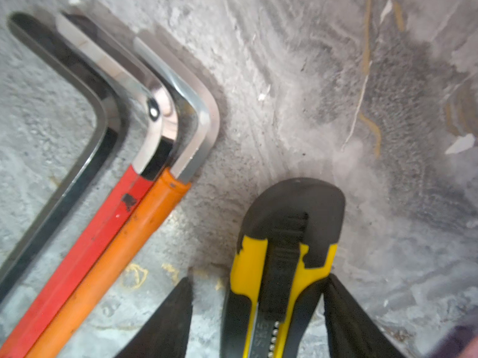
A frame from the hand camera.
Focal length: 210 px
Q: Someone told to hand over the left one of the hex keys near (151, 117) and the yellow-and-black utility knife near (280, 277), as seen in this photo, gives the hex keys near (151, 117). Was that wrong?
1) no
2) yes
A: 1)
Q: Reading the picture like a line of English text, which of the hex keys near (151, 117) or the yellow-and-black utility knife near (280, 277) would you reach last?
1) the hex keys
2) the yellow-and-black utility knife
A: 2)
